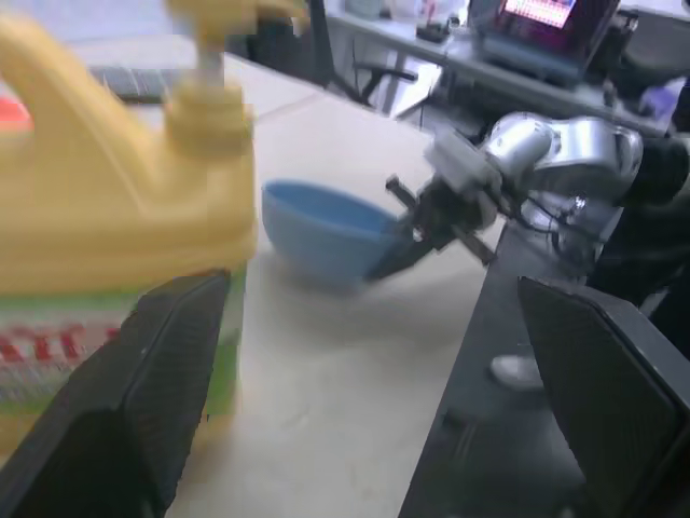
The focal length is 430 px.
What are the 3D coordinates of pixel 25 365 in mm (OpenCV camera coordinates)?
(-119, 39, 157)

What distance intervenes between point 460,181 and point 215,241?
0.727 ft

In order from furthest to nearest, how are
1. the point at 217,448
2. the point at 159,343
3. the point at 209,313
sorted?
1. the point at 217,448
2. the point at 209,313
3. the point at 159,343

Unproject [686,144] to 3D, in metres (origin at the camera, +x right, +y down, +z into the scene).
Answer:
(0.310, -0.106, 0.381)

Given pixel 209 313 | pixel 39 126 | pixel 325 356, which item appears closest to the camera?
pixel 209 313

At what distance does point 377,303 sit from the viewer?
1.177 ft

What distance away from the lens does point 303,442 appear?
25.1cm

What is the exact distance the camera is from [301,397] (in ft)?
0.905

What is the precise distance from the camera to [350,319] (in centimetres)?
33.9

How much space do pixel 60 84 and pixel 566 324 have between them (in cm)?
14.2

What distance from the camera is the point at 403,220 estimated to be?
0.347 metres

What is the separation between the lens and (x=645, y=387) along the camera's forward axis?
0.061 metres

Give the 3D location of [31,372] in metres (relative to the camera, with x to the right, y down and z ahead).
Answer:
(-0.119, 0.043, 0.160)

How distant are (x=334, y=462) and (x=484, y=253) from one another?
19.2 cm

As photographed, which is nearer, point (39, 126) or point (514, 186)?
point (39, 126)

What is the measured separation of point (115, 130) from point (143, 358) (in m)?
0.092

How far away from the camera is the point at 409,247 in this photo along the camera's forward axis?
0.338 m

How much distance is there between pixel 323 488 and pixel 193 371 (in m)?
0.189

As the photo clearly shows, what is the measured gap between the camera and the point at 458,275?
40.7cm

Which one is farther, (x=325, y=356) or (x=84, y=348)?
(x=325, y=356)

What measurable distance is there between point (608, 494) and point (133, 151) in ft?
0.460

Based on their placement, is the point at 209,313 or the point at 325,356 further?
the point at 325,356

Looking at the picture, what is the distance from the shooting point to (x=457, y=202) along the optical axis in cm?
32.6
